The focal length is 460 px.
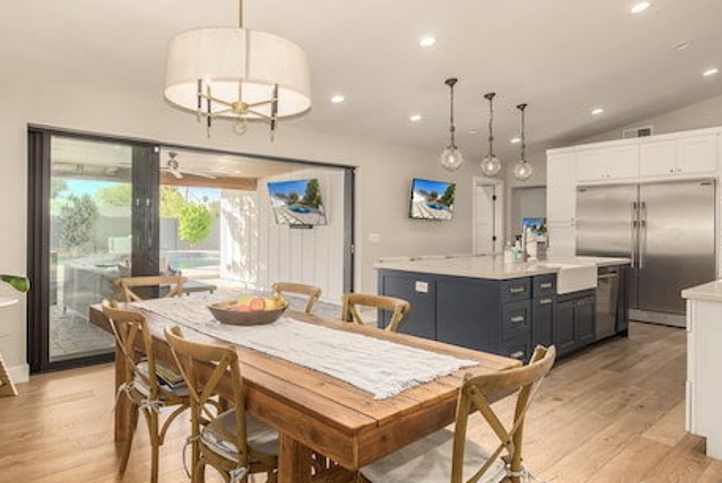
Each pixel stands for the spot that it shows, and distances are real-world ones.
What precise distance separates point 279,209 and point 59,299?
157 inches

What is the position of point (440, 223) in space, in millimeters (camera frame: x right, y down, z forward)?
(1185, -279, 6868)

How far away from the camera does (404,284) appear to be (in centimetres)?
423

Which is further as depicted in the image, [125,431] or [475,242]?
[475,242]

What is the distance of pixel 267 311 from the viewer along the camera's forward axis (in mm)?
2146

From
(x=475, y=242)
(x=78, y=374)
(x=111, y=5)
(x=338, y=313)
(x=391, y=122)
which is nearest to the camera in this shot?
(x=111, y=5)

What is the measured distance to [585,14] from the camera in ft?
11.4

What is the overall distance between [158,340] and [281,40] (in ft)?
4.40

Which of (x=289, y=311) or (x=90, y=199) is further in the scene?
(x=90, y=199)

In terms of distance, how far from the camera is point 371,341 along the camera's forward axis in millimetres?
1916

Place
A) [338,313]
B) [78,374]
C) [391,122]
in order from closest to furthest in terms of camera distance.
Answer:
1. [78,374]
2. [391,122]
3. [338,313]

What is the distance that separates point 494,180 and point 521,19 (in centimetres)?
452

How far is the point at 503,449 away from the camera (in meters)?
1.33

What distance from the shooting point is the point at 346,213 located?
5821mm

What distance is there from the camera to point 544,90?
4.92m

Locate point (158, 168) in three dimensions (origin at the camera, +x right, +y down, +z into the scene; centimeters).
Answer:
(-183, -67, 409)

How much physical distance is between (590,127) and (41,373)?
698 cm

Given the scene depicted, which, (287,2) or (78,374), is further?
(78,374)

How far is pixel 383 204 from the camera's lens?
608cm

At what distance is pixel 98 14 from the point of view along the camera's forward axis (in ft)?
8.97

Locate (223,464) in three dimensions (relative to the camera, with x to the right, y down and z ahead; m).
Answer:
(-0.47, 0.75, 1.57)

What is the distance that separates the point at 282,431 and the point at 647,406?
2878 mm

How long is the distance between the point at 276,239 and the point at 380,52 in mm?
4894
